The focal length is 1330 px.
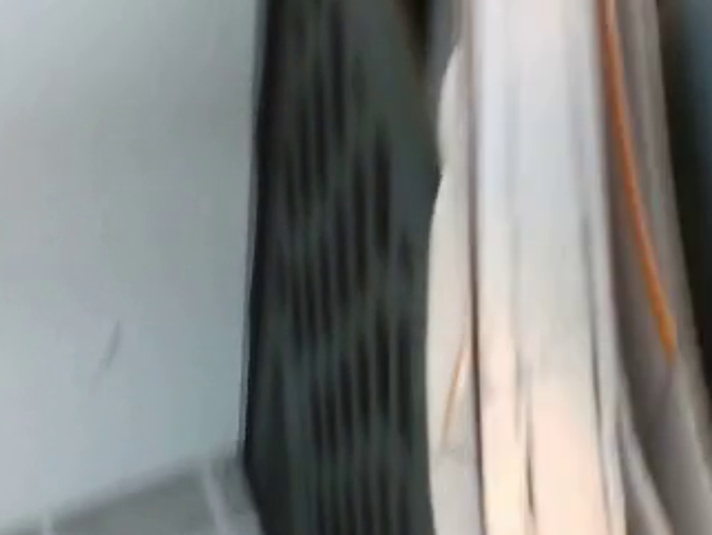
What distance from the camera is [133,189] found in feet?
0.93

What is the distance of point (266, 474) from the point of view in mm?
391

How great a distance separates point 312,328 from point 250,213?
0.04m

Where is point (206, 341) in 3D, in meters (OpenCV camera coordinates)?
(-0.039, 0.020, 0.357)

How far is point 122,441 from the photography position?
391mm

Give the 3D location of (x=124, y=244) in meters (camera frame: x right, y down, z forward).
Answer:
(-0.051, -0.005, 0.302)

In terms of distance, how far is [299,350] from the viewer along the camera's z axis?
0.982 feet

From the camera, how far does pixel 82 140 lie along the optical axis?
26.4 cm

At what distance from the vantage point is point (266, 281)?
0.32 m

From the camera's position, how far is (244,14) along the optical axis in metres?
0.25

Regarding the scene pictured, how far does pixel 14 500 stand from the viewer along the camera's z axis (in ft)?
1.29

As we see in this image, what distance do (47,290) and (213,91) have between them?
6.8 cm

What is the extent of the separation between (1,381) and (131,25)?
12.4 cm

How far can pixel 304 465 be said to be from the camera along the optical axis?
1.075ft

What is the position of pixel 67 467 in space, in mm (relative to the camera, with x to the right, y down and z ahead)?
(-83, 58, 391)

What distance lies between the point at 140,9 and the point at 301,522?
0.16m

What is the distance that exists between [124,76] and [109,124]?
0.01 meters

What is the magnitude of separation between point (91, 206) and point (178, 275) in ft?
0.14
